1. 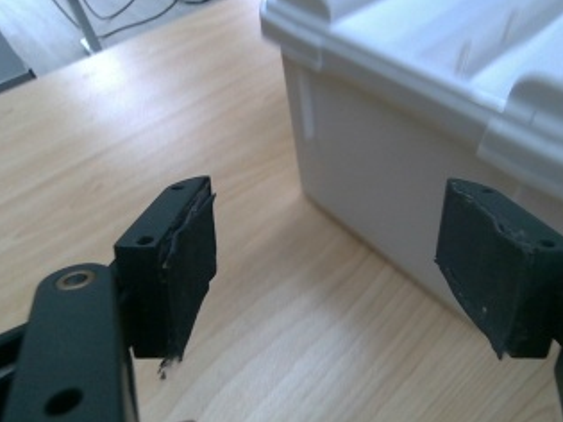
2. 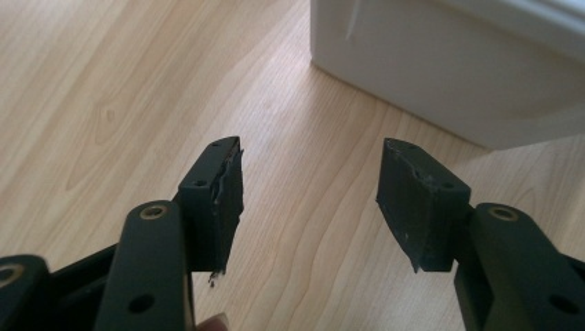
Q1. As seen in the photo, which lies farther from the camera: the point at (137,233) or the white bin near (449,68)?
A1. The white bin near (449,68).

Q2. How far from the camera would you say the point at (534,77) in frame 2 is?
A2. Roughly 12.2 cm.

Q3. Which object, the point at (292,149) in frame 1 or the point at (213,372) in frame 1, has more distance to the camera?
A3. the point at (292,149) in frame 1

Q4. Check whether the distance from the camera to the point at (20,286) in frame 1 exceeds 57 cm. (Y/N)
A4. N.

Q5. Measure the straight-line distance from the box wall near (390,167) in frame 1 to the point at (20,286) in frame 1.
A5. Looks like 23.3 cm.

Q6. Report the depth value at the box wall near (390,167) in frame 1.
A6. It's about 17.4 cm away.

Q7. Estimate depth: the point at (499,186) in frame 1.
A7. The point at (499,186) in frame 1 sits about 13.2 cm away.

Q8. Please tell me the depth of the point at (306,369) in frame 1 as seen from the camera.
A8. I'd say 20.0 cm.

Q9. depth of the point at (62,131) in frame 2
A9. Maybe 21.8 cm.

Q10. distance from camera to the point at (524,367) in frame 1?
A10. Maybe 18.8 cm.

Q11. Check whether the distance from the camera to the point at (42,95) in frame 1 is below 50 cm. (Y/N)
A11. Y.

